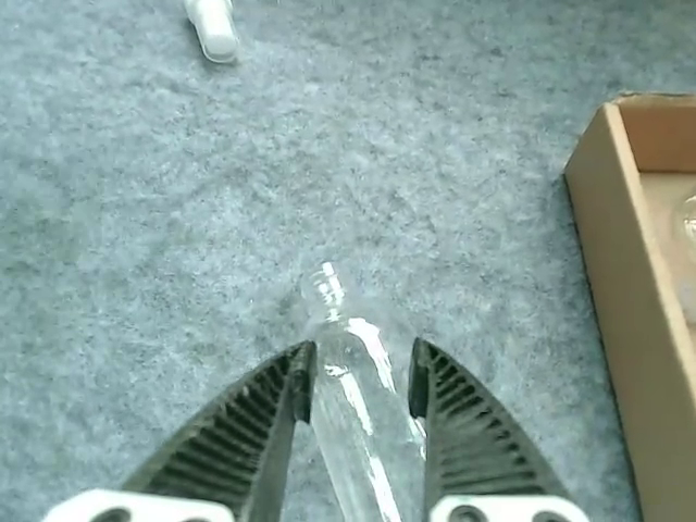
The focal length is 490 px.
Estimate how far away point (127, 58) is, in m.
0.237
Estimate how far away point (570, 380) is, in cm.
17.9
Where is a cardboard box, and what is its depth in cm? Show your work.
Pixel: (632, 165)
Opposite edges: (630, 96), (630, 459)
Span in the image = 459 - 96 = 363 px
Real span ~ 12.9 cm
Depth = focal length * real span / span in the image = 490 * 12.9 / 363 = 17.4 cm
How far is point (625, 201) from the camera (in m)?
0.167
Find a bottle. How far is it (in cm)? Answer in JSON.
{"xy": [371, 440], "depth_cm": 16.7}
